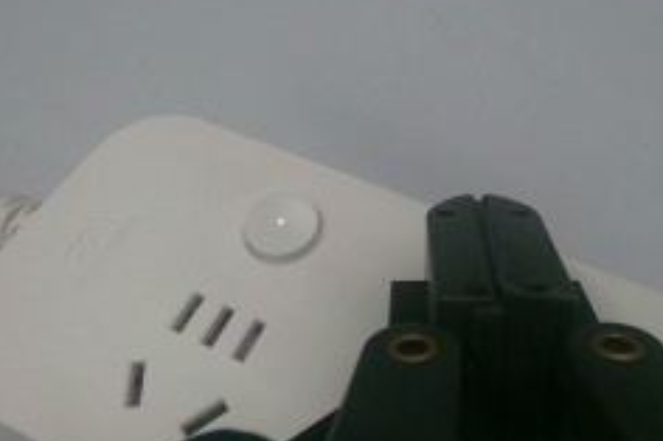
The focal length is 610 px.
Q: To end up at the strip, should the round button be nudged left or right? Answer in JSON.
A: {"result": "left"}
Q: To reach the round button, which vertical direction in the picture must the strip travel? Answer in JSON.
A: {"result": "up"}
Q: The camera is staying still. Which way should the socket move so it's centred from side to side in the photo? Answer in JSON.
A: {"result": "right"}
